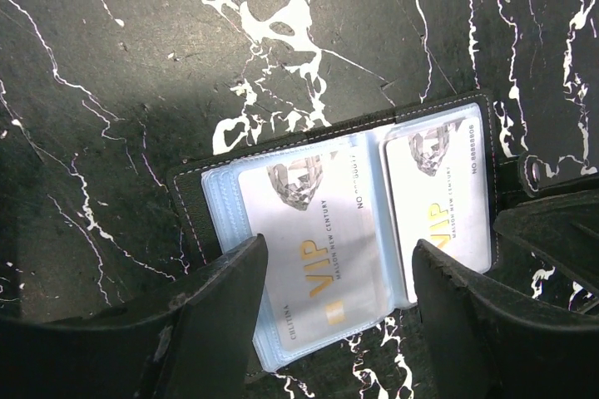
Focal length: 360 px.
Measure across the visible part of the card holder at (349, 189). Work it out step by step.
Real span ≈ 9.9 cm
Edges: (325, 128), (382, 318)
Apparent span = √((382 - 325)² + (318 - 128)²) = 198 px
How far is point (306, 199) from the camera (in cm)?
15.4
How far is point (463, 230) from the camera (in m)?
0.189
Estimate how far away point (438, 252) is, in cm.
12.7
